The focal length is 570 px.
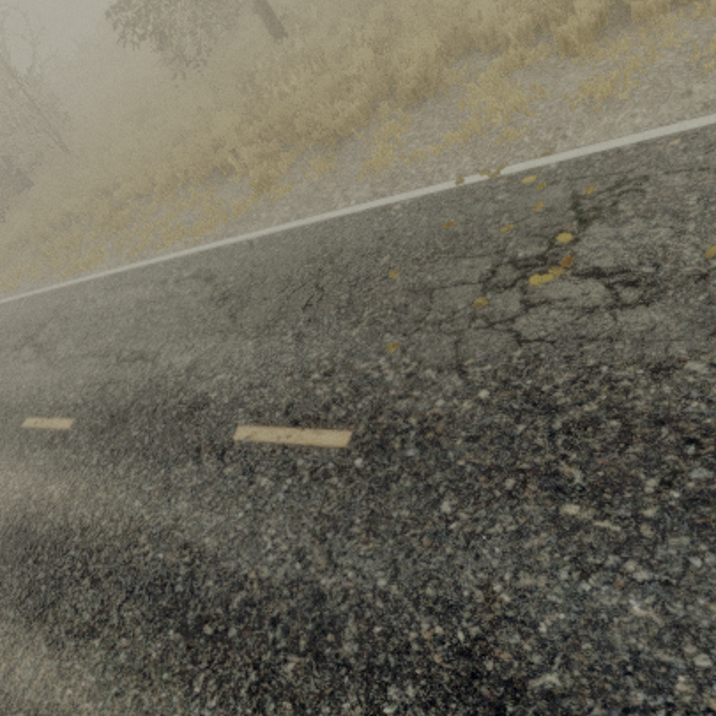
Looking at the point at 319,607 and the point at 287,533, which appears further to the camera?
the point at 287,533

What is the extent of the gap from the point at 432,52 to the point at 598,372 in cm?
633

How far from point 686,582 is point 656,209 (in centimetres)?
329

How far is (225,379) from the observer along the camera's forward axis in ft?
22.1

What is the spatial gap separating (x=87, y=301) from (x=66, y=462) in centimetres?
441

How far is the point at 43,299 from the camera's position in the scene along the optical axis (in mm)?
12310

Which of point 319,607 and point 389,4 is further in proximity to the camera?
point 389,4

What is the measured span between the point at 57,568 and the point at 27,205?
16.2 m

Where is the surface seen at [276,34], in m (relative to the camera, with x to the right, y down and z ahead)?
(-1.98, -7.49, 14.24)

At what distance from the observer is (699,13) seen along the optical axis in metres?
7.09

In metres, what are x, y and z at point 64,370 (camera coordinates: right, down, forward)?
(-4.97, 0.23, 9.25)

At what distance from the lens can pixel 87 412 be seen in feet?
26.0

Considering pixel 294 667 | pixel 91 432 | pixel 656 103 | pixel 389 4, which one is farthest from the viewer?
pixel 389 4

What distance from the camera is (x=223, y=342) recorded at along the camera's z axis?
23.9ft

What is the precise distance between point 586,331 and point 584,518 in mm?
1615

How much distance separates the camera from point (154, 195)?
42.1 ft

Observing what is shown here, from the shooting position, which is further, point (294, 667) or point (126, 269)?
point (126, 269)

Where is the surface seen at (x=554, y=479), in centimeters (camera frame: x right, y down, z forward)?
(136, 87, 399)

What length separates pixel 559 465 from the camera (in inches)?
159

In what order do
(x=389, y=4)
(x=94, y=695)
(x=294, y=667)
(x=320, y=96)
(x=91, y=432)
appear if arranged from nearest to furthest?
(x=294, y=667) → (x=94, y=695) → (x=91, y=432) → (x=320, y=96) → (x=389, y=4)

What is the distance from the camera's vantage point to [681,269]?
4679 mm

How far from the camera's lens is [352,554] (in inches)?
172

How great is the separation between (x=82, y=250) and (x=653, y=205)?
12.5 meters
